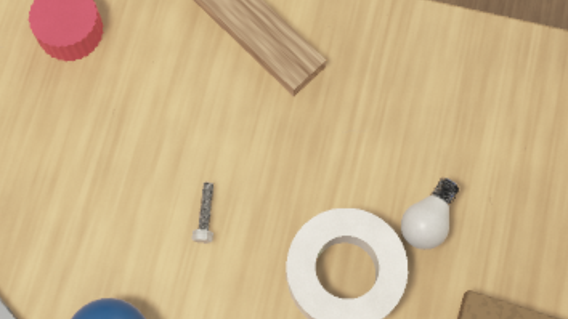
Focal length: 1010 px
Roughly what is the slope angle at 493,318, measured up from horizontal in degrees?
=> 0
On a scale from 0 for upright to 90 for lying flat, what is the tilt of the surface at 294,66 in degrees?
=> 90
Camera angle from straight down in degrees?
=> 16
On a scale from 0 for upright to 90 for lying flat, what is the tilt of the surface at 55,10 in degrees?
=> 90
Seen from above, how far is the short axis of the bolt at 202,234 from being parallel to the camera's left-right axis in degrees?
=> 4
